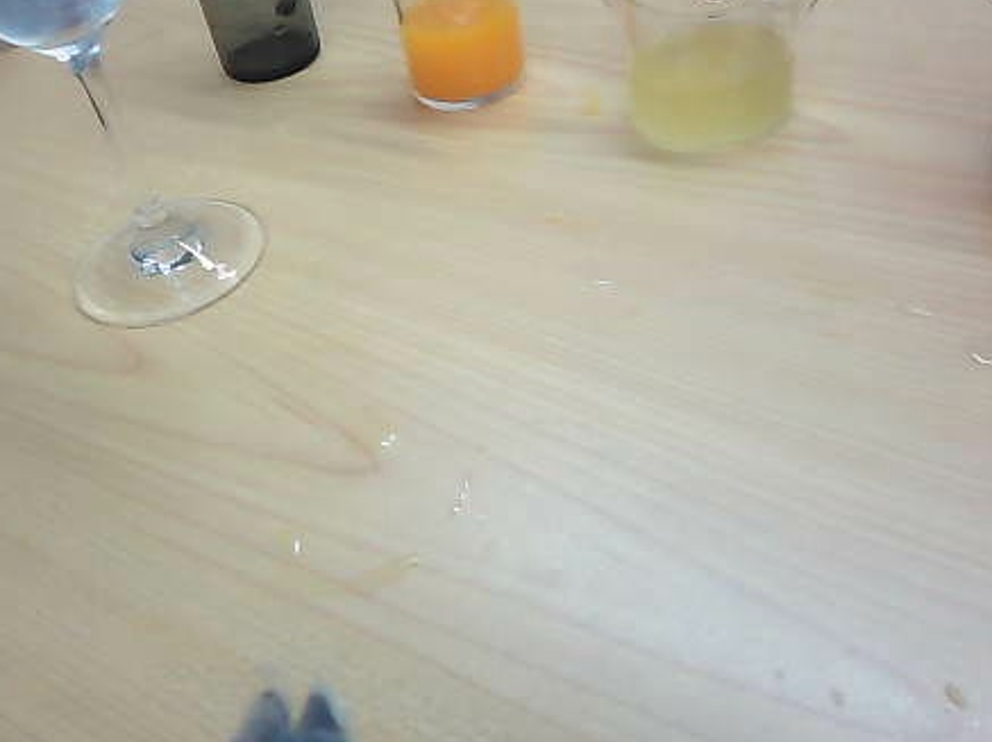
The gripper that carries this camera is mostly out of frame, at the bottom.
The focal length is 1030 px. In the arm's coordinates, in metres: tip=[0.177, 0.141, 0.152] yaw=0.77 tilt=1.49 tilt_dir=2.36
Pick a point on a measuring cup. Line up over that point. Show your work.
Measuring cup: at (711, 48)
Spot straight below the gripper: below the picture
Offset right in the picture ≈ 0.103 m
Offset up in the picture ≈ 0.304 m
Picture right, in the arm's axes = (cos(yaw), sin(yaw)) = (cos(0.77), sin(0.77)) = (0.718, 0.696)
Picture up, in the arm's axes = (-sin(yaw), cos(yaw)) = (-0.696, 0.718)
Move = offset right × picture right + offset up × picture up = 0.103 × (0.718, 0.696) + 0.304 × (-0.696, 0.718) = (-0.138, 0.290) m
New position = tip + move = (0.177, 0.141) + (-0.138, 0.290) = (0.039, 0.431) m
Length of the move = √((-0.138)² + 0.290²) = 0.321 m
Lined up before moving (within 0.02 m)? 0.321 ≥ 0.02, so no
